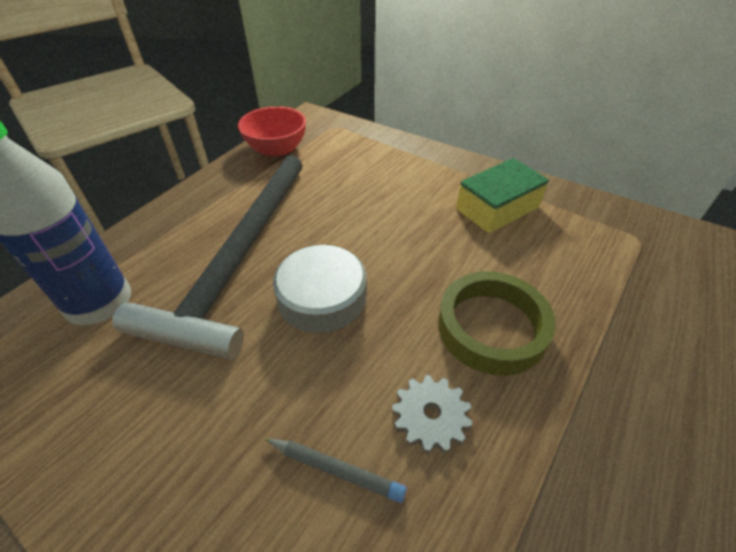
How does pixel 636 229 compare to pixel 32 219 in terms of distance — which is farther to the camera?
pixel 636 229

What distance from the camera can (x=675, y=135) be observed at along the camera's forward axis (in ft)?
2.194

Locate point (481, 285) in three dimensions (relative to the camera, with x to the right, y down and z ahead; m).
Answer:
(0.107, 0.009, 0.407)

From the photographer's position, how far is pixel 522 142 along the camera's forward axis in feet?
2.640

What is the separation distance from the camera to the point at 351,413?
1.107 feet

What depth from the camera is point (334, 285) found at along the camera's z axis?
1.252 ft

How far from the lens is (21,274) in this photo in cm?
145.7

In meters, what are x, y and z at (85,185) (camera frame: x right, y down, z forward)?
(-1.181, -0.378, 1.803)

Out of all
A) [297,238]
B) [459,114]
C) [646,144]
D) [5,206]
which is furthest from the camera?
[459,114]

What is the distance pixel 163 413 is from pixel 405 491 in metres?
0.195

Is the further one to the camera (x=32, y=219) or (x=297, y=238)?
(x=297, y=238)

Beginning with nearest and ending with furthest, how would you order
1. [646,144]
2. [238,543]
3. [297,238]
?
[238,543] < [297,238] < [646,144]

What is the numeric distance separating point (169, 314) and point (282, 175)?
0.725 feet

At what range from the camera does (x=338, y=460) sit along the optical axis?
0.304 m

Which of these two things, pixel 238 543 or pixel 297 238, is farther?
pixel 297 238

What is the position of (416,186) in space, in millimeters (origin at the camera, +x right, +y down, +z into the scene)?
(61, -112, 542)

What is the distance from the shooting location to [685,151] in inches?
26.57

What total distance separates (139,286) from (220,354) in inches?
5.36

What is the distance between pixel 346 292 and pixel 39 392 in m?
0.262

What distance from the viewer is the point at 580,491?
0.983 ft

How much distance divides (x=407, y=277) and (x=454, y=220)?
108 mm

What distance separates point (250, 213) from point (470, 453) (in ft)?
1.052

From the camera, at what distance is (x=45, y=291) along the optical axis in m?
0.365
